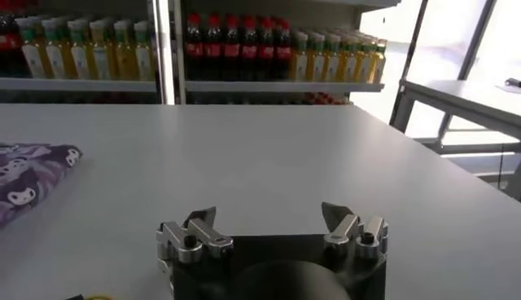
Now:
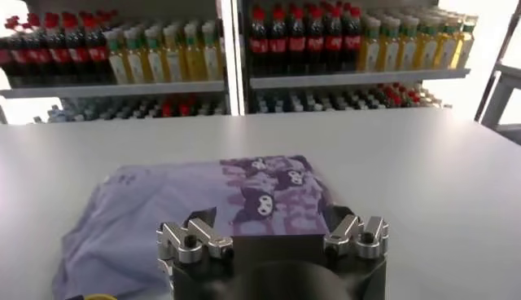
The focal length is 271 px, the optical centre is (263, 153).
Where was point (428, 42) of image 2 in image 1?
[349, 58]
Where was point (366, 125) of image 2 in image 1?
[282, 116]
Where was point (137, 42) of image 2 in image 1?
[58, 34]
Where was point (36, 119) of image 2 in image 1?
out of view
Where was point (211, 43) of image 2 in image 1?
[143, 42]
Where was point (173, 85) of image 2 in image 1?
[100, 82]
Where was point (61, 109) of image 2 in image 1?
out of view
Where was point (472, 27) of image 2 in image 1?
[383, 48]
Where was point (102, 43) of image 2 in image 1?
[14, 31]
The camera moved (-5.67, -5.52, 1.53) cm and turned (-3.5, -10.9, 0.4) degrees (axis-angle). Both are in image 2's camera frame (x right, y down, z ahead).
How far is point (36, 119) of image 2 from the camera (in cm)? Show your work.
Match in image 1: out of view, so can't triangulate
Depth by eye: about 119.0 cm
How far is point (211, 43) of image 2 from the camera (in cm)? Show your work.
Match in image 1: (143, 42)
Lens distortion: small
Without the rotation = (143, 42) rotated by (3.5, 10.9, -0.4) degrees = (197, 31)
Disparity in x = 197 - 211 = -14 px
Pixels from centre = 197 - 263 = -66 px
Depth = (focal length * move right - pixels from centre * move ahead) / disparity = (271 * (-5.67) - (-66) * 1.53) / (-14) = (-1536.57 - (-100.98)) / (-14) = -1435.59 / (-14) = 102.5 cm
